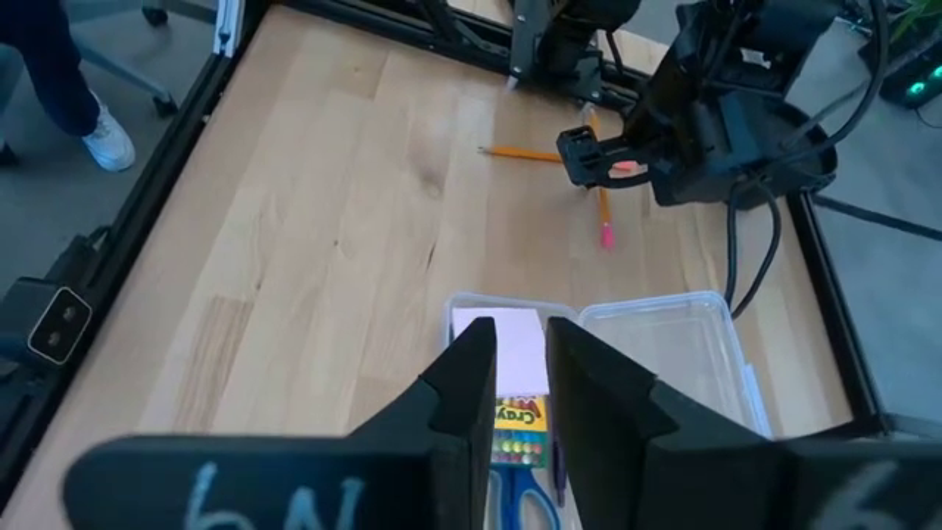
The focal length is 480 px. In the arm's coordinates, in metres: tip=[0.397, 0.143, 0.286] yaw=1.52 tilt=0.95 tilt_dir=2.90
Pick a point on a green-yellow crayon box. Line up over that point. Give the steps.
Green-yellow crayon box: at (515, 420)
Going straight down, the gripper lands at: (381, 490)
Error right in the picture ≈ 0.093 m
Error up in the picture ≈ 0.049 m
Picture right, in the arm's axes = (cos(yaw), sin(yaw)) = (cos(1.52), sin(1.52)) = (0.051, 0.999)
Picture up, in the arm's axes = (-sin(yaw), cos(yaw)) = (-0.999, 0.051)
Move = error right × picture right + error up × picture up = 0.093 × (0.051, 0.999) + 0.049 × (-0.999, 0.051) = (-0.044, 0.095) m
New position = tip + move = (0.397, 0.143) + (-0.044, 0.095) = (0.353, 0.238) m
Distance to move = √((-0.044)² + 0.095²) = 0.105 m
Lined up to begin with (within 0.02 m)? 0.105 ≥ 0.02, so no
